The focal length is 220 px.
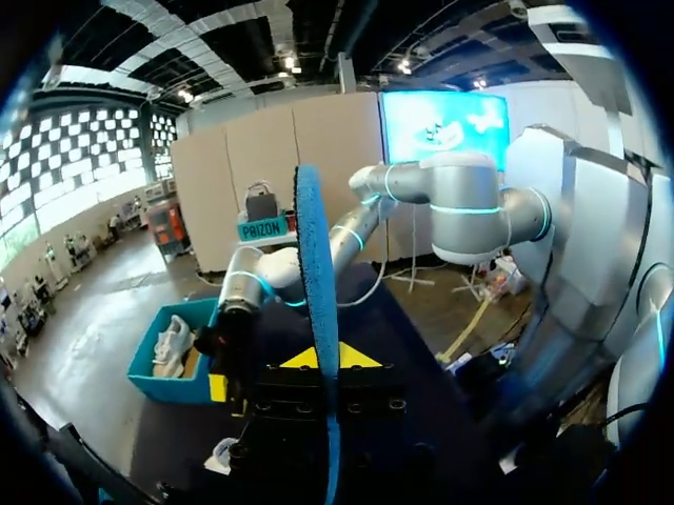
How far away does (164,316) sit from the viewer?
2.251 ft

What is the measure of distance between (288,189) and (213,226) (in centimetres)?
102.8

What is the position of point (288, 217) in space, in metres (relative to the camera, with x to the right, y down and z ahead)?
(-0.376, -0.325, 1.735)

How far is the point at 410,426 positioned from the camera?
1.300 ft

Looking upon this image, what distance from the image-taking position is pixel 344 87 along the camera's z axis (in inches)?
189.72

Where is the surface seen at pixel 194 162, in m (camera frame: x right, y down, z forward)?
(-1.570, -1.065, 1.959)

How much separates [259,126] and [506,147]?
220.7 centimetres

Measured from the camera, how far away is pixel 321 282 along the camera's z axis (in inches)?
3.00

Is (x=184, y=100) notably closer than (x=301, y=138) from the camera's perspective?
No

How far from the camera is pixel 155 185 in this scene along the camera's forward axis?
286.3cm

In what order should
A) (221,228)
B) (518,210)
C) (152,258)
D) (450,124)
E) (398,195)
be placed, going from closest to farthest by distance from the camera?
(518,210)
(398,195)
(450,124)
(221,228)
(152,258)

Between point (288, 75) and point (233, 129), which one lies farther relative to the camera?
point (288, 75)

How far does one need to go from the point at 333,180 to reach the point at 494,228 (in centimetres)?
189.0

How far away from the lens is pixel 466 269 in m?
2.251

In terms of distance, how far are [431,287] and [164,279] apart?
382.1 cm

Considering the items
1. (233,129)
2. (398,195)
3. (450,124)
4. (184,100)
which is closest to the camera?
(398,195)

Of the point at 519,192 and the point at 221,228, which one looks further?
the point at 221,228

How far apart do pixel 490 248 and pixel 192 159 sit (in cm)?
270.0

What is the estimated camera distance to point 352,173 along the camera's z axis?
6.460ft

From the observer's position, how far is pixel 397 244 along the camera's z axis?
2.365 m

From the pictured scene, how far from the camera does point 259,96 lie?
18.606 feet

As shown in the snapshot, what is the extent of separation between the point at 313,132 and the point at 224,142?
0.950 meters

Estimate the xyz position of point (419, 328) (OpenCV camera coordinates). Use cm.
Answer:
(67.8, 57.0, 164.0)
